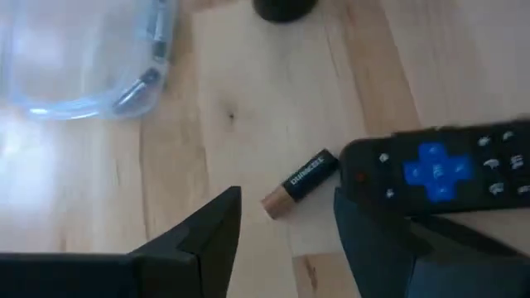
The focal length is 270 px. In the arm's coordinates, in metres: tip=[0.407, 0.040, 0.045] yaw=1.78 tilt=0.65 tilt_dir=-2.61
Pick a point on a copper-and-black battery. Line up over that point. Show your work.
Copper-and-black battery: at (300, 182)
Spot straight below the gripper: (300, 202)
Error right in the picture ~ 0.000 m
Error up in the picture ~ 0.010 m
Picture right, in the arm's axes = (cos(yaw), sin(yaw)) = (cos(1.78), sin(1.78)) = (-0.208, 0.978)
Picture up, in the arm's axes = (-sin(yaw), cos(yaw)) = (-0.978, -0.208)
Move = error right * picture right + error up * picture up = 0.000 * (-0.208, 0.978) + 0.010 * (-0.978, -0.208) = (-0.010, -0.002) m
Goal = tip + move = (0.407, 0.040) + (-0.010, -0.002) = (0.397, 0.038) m
Length of the move = sqrt((-0.010)**2 + (-0.002)**2) = 0.010 m
Lined up before the move (within 0.02 m)? 0.010 < 0.02, so yes
